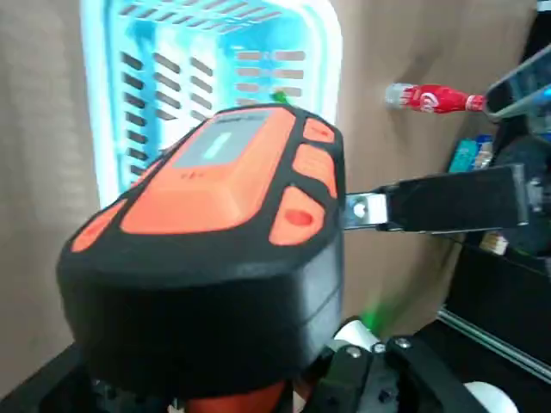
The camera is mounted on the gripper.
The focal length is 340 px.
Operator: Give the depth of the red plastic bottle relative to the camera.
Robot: 64.1 centimetres
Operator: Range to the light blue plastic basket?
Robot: 40.1 centimetres
